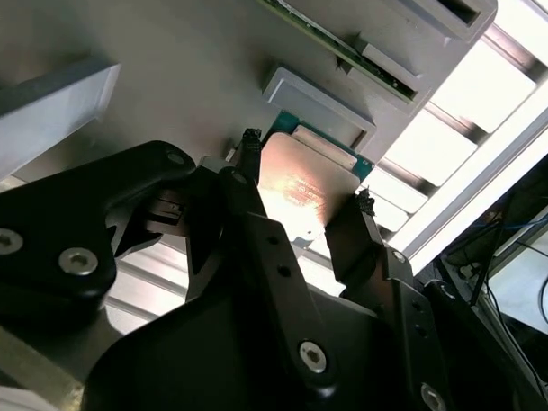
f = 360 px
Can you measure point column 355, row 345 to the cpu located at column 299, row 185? Roughly 7.9 cm in a straight line.
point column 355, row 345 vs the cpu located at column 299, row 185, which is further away the cpu located at column 299, row 185
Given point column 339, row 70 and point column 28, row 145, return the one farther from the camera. Point column 339, row 70 is the more distant one.
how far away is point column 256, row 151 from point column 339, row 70 About 7.3 cm.
